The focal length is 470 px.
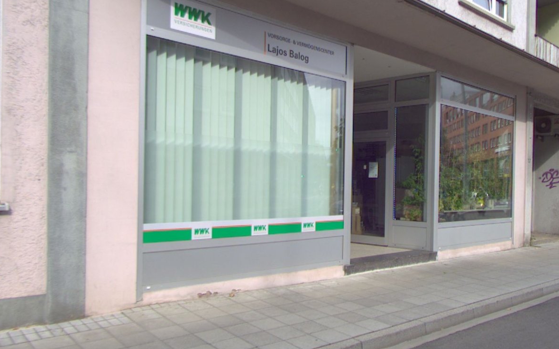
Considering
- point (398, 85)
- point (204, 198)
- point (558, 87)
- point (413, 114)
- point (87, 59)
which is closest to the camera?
point (87, 59)

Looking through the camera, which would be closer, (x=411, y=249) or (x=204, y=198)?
(x=204, y=198)

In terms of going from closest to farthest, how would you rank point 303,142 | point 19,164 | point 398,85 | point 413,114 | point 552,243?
point 19,164
point 303,142
point 398,85
point 552,243
point 413,114

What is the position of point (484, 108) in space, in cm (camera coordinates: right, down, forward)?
(425, -131, 955)

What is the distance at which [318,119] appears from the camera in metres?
6.89

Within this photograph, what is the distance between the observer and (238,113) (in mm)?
5995

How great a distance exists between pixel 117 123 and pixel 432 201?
584 cm

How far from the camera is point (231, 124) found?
595 cm

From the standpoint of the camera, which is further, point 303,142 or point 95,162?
point 303,142

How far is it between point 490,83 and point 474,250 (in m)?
3.41

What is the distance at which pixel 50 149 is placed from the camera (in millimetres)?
4571

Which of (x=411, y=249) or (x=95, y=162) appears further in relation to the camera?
(x=411, y=249)

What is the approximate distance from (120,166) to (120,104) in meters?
0.61

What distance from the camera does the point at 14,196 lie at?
4417mm

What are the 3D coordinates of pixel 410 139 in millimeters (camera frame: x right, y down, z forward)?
(3114, -788, 11026)

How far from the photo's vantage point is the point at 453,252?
8819 mm

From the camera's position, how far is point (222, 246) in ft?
18.6

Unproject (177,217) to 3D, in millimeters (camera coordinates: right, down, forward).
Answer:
(-1167, 481, 5494)

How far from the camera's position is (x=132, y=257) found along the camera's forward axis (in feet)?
16.4

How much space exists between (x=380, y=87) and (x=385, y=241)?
3021 millimetres

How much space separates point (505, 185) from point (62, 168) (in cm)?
923

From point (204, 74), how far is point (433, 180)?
4907 millimetres

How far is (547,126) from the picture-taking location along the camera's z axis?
43.6ft
